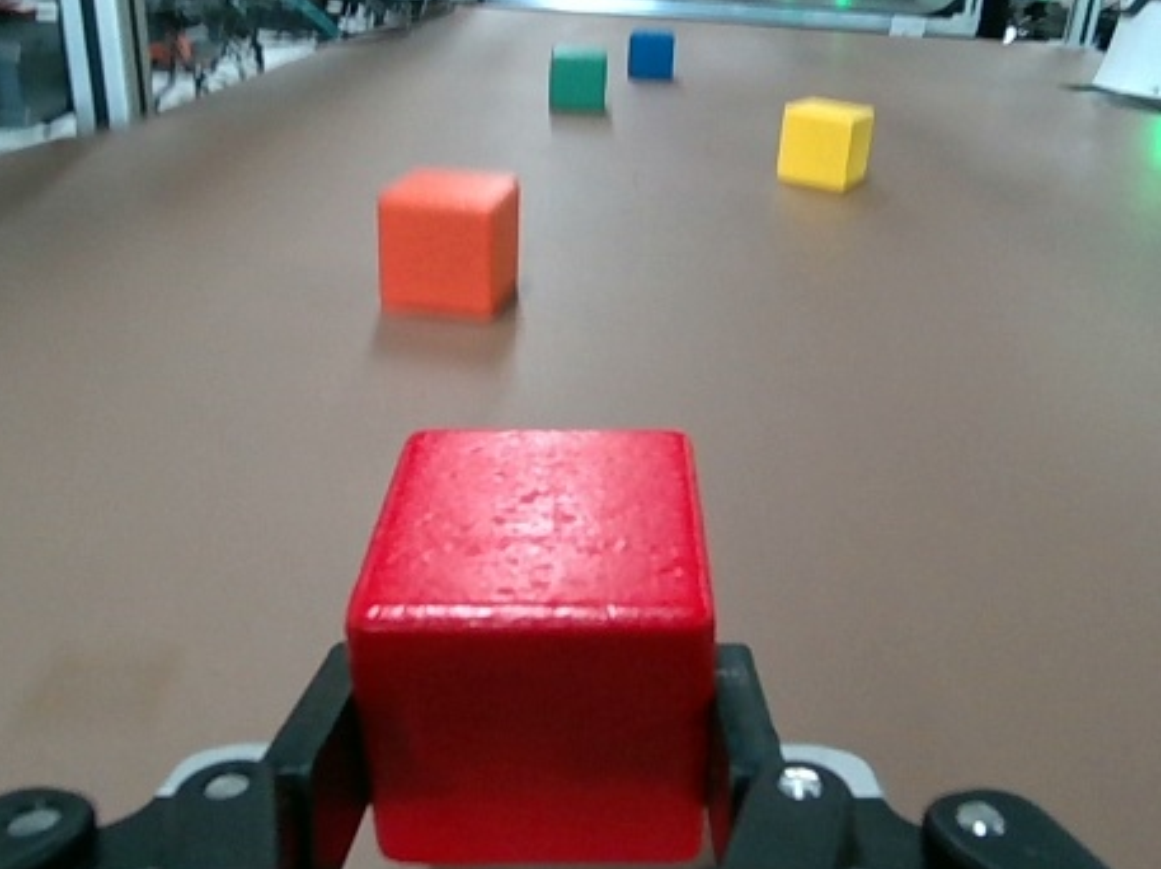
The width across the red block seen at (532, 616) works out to 4.6 centimeters.
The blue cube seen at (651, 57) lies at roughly 107.9 centimeters from the camera.
